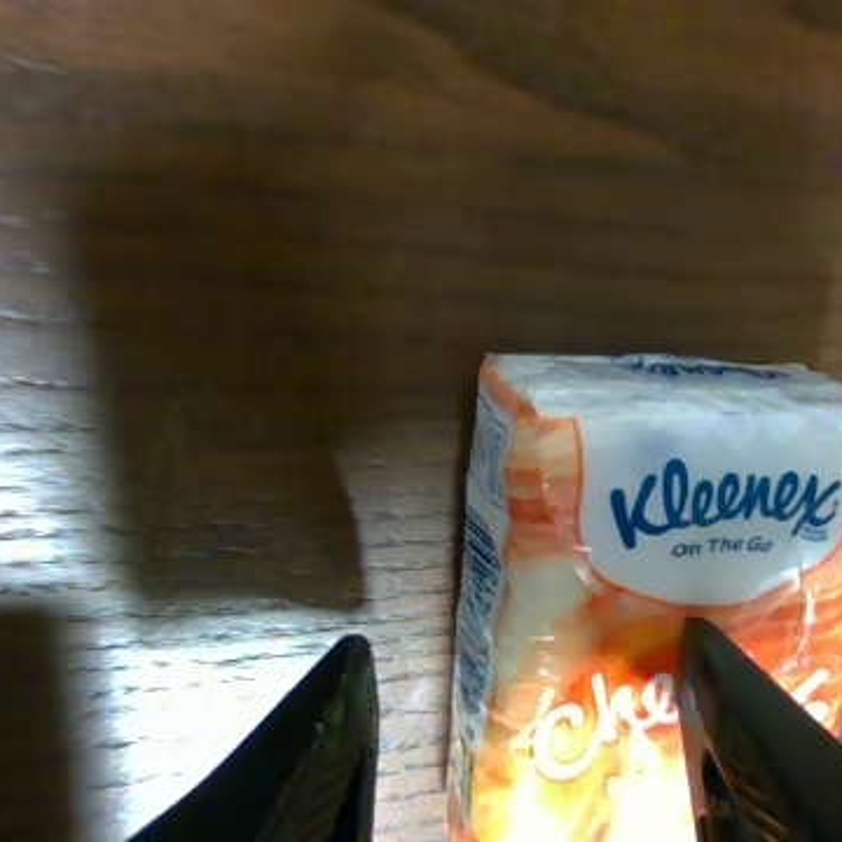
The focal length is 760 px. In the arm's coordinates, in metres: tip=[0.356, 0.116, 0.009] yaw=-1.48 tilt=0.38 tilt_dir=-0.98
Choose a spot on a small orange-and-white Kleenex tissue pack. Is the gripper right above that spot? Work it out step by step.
Small orange-and-white Kleenex tissue pack: pixel (686, 480)
Going straight down, the gripper lands at: (508, 695)
Error right in the picture ~ 0.017 m
Error up in the picture ~ 0.030 m
Picture right, in the arm's axes = (cos(yaw), sin(yaw)) = (cos(-1.48), sin(-1.48)) = (0.091, -0.996)
Picture up, in the arm's axes = (-sin(yaw), cos(yaw)) = (0.996, 0.091)
Move = error right * picture right + error up * picture up = 0.017 * (0.091, -0.996) + 0.030 * (0.996, 0.091) = (0.031, -0.014) m
Target = tip + move = (0.356, 0.116) + (0.031, -0.014) = (0.387, 0.102) m
Distance to move = sqrt(0.031**2 + (-0.014)**2) = 0.034 m
Lined up (within 0.02 m)? 0.034 >= 0.02, so no
